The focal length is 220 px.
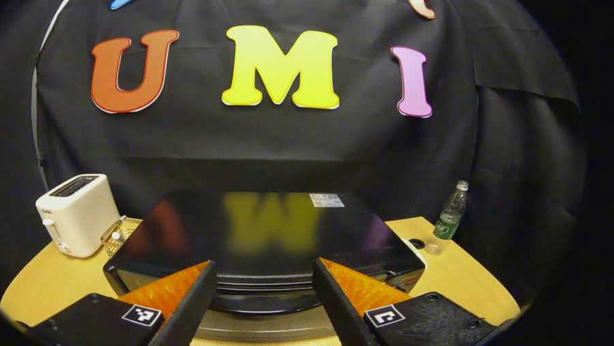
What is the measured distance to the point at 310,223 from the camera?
245mm

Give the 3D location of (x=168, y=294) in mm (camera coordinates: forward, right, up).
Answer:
(78, -66, -72)

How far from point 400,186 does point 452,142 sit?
0.293 metres

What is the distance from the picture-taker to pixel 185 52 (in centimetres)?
41.5

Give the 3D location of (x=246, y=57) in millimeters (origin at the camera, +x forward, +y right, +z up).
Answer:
(469, -141, 336)

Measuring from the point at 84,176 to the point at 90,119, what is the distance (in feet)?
0.676

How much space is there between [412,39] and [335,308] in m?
0.842

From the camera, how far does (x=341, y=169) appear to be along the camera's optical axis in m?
0.615

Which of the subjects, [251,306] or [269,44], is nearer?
[251,306]

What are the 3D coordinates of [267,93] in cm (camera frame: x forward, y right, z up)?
(51.1, -9.4, 22.7)

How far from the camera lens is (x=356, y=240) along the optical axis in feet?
0.700

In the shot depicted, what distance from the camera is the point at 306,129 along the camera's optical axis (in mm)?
558

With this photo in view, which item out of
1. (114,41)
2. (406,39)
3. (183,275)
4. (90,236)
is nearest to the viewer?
(183,275)

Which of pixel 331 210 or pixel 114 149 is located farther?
pixel 114 149

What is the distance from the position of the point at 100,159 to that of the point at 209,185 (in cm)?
35.6

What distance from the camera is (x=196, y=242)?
0.180m

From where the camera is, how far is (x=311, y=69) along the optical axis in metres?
0.527

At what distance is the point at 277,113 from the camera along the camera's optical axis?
20.79 inches

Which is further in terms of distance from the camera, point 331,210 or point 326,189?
point 326,189

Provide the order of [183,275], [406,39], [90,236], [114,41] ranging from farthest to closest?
1. [406,39]
2. [114,41]
3. [90,236]
4. [183,275]

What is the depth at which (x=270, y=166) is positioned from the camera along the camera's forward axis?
0.557m

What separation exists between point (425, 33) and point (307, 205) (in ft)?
2.637

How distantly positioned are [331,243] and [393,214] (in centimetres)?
61.5
